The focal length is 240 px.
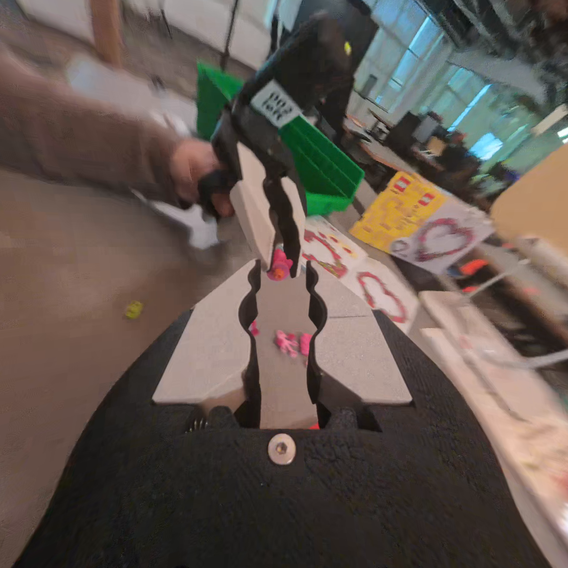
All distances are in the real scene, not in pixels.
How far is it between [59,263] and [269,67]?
0.235 metres

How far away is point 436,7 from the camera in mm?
4865

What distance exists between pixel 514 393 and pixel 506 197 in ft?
0.971

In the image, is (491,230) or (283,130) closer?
(491,230)

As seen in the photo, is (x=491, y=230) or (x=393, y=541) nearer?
(x=393, y=541)

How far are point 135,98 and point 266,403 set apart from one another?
0.577 metres

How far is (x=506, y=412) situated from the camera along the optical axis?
1.081ft

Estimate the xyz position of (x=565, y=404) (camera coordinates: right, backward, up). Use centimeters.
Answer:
(174.1, -147.4, -74.8)

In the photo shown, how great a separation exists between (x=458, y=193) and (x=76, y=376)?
180.43 inches

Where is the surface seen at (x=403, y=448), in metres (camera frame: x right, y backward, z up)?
(0.025, -0.050, -0.035)

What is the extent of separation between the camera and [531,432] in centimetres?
32.4

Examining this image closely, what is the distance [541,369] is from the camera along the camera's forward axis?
84.41 inches

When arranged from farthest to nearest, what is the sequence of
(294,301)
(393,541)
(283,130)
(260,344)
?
(283,130)
(294,301)
(260,344)
(393,541)

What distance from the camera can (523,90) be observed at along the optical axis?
476.6 cm

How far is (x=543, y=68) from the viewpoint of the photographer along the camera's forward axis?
14.724 ft

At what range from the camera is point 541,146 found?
15.620 feet

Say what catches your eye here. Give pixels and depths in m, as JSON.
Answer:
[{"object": "yellow box", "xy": [396, 212], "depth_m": 0.440}]

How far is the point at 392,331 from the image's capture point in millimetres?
84
